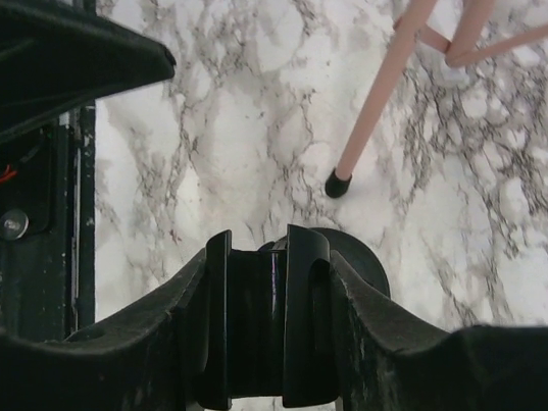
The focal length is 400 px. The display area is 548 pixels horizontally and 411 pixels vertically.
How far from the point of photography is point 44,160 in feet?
1.296

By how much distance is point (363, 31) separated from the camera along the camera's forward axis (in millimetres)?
387

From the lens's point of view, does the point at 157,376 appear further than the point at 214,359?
No

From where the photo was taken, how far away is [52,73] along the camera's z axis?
0.121 m

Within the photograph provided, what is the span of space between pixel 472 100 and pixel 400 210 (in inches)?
4.85

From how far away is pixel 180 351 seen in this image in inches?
3.24

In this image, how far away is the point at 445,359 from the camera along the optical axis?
35mm

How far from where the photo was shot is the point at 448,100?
1.158ft

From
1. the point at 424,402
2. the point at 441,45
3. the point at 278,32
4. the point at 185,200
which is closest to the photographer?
the point at 424,402

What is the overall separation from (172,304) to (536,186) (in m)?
0.333

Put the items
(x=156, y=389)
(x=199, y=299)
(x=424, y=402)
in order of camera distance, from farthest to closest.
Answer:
(x=199, y=299), (x=156, y=389), (x=424, y=402)

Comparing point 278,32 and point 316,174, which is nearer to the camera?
point 316,174

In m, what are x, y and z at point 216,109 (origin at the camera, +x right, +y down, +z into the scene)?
(-0.055, -0.093, 0.389)

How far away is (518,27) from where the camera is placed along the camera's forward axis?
363 mm

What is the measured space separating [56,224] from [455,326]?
360 millimetres

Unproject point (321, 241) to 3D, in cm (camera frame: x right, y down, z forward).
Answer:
(1.6, 1.2, 13.3)

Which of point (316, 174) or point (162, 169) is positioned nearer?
point (316, 174)

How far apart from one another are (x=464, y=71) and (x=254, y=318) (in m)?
0.338

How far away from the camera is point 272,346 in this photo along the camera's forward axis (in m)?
0.116

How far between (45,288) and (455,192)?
37.0 cm

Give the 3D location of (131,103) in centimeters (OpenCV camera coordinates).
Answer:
(-14.3, -10.3, 40.7)

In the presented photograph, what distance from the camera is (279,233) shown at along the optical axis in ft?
1.133

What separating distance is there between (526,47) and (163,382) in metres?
0.419
